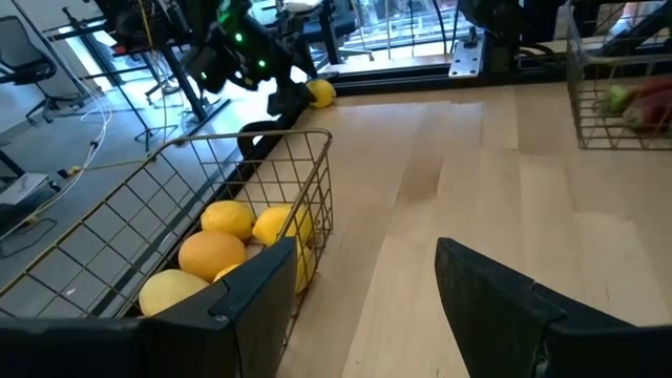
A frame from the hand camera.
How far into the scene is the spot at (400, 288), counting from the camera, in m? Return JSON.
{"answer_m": 0.322}
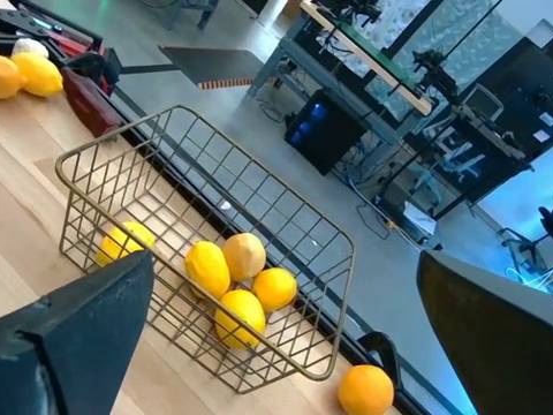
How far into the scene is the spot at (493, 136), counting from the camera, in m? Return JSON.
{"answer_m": 2.891}
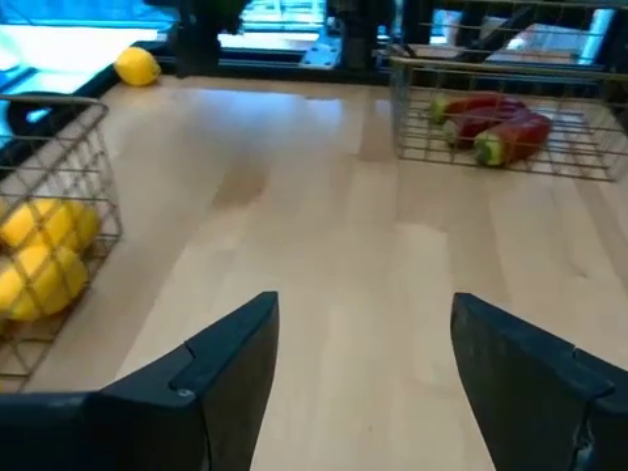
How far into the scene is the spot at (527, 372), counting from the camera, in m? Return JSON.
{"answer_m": 0.070}
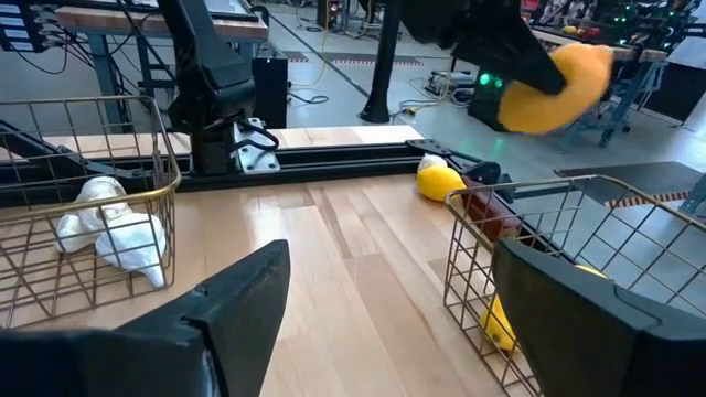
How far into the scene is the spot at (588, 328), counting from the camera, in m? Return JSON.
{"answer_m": 0.067}
